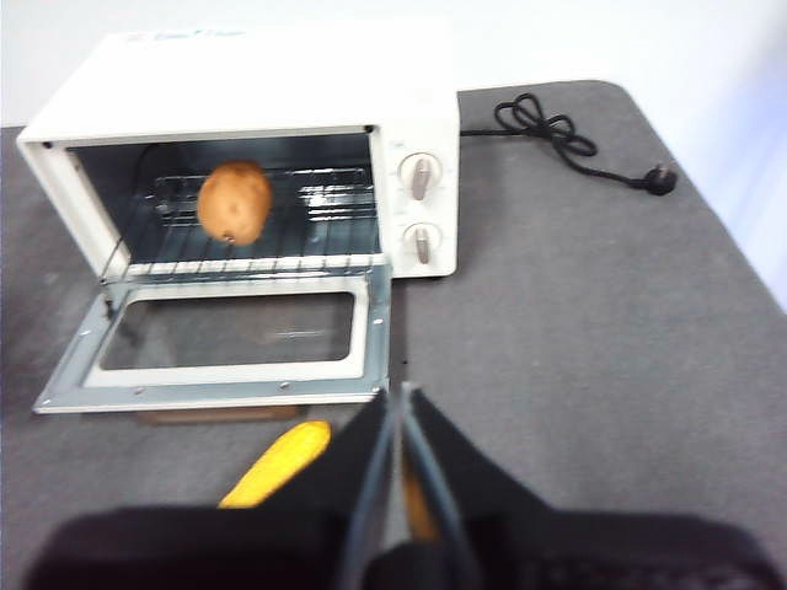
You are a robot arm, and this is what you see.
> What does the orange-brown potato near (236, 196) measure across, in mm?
61 millimeters
